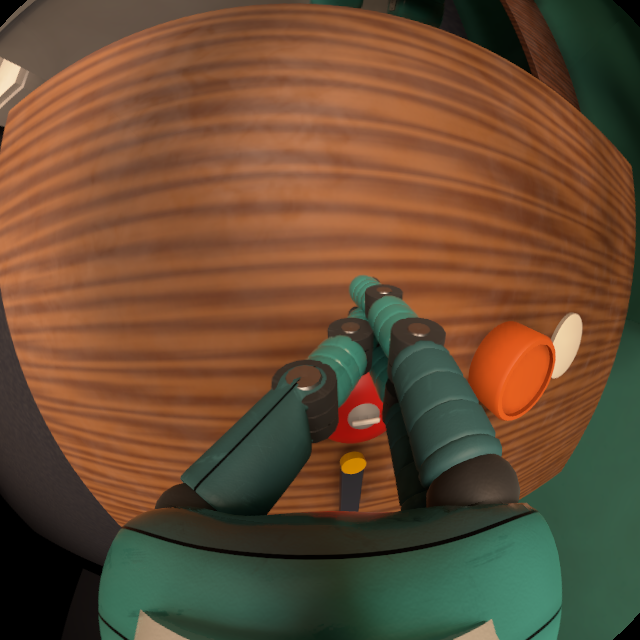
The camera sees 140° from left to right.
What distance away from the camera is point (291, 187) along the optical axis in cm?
19.0

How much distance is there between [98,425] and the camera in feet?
0.753

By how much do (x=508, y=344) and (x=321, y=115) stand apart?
283 millimetres

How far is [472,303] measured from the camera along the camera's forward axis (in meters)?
0.243

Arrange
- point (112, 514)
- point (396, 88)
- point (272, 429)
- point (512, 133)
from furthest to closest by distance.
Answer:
point (112, 514)
point (512, 133)
point (396, 88)
point (272, 429)

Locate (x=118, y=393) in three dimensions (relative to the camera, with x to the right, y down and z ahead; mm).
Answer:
(-223, 81, 221)

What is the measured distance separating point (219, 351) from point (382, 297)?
172mm

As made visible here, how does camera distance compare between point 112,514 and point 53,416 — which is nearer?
point 53,416

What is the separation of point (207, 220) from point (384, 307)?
16.6cm

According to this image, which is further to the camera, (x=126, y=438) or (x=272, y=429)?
(x=126, y=438)

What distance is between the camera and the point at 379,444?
28.3 centimetres

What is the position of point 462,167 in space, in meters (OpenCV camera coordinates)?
(0.139, -0.149, 0.198)

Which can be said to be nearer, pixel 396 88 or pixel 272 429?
pixel 272 429

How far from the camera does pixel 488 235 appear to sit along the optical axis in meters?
0.222

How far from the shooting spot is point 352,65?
0.157 metres

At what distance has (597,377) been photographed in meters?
0.362

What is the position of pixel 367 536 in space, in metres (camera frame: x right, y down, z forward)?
(0.006, 0.029, 0.026)

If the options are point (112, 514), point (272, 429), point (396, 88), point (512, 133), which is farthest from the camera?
point (112, 514)

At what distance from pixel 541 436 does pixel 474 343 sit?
1.223 feet

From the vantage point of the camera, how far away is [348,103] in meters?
0.171

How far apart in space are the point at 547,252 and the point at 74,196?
21.34 inches

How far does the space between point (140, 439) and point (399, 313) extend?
0.325m

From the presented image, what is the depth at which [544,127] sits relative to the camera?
0.186 metres
